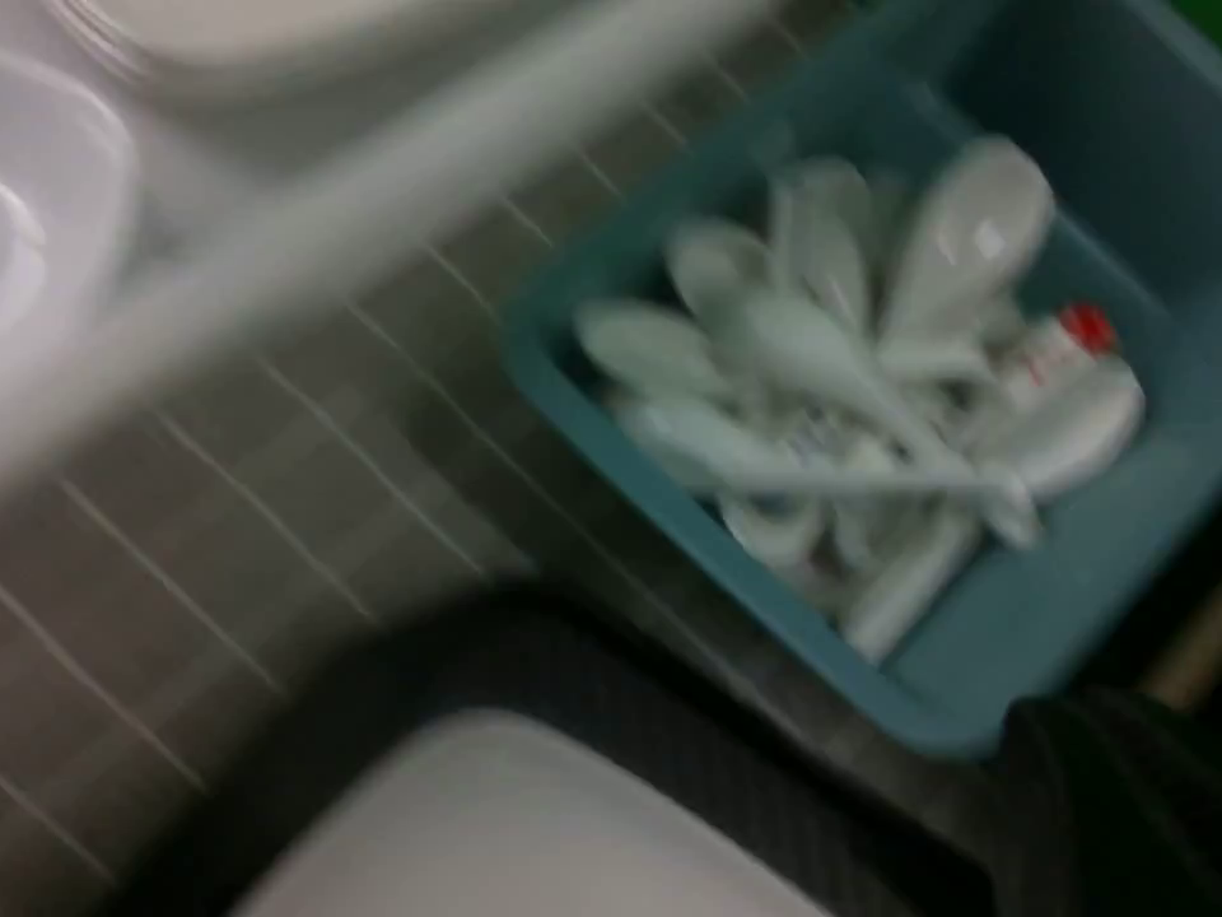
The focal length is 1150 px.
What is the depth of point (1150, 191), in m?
0.494
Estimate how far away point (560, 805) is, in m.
0.403
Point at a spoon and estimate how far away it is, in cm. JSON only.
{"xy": [983, 220], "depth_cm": 43.7}
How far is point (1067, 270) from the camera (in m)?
0.514
